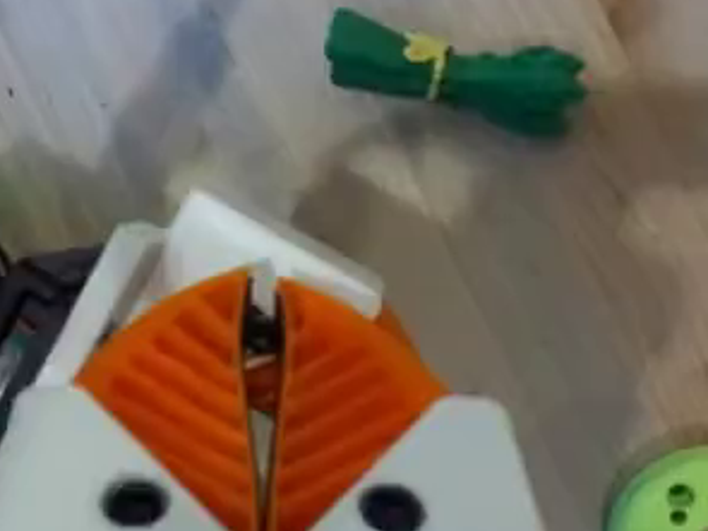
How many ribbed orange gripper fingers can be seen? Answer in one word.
Two
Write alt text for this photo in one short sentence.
An orange and white robot gripper above a wooden surface, with a green bundle tied in yellow and a lime-green round object nearby.
Checking: how far is the green vegetable near column 457, row 68 from my camera right now, in centimeters?
32.6 centimeters
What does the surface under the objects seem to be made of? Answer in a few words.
Wood or wood-look material
